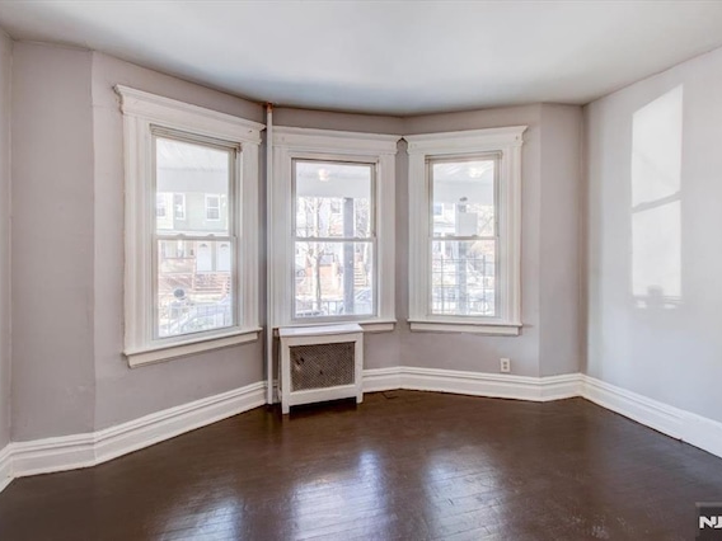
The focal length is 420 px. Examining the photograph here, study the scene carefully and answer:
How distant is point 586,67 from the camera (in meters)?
2.92

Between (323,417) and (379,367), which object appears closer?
(323,417)

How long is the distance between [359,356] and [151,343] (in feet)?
5.35

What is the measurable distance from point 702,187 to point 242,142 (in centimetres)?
337

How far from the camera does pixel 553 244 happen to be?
146 inches

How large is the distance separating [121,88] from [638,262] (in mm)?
3908

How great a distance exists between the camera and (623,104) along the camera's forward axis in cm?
330

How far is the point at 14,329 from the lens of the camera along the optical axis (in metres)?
2.51

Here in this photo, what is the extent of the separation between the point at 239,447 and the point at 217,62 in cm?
260

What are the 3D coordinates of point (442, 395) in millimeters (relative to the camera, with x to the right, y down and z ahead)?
(753, 1148, 3816)

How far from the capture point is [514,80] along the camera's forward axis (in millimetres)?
3120

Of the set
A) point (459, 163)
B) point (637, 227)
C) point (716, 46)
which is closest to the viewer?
point (716, 46)

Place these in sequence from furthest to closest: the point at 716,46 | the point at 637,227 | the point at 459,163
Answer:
the point at 459,163
the point at 637,227
the point at 716,46

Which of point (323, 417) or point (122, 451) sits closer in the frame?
point (122, 451)

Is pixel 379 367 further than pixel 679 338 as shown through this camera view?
Yes

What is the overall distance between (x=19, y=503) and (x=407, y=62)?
3405 millimetres

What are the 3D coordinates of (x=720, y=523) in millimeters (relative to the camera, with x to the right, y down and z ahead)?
(1733, 1224, 1980)

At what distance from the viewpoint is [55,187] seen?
2576 millimetres

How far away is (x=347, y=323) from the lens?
3900 millimetres

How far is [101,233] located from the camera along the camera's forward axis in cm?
270

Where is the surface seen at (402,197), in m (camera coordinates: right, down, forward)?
(0.40, -0.70, 4.00)

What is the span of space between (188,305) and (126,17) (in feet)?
6.18

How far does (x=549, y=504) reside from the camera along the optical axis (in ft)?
6.96
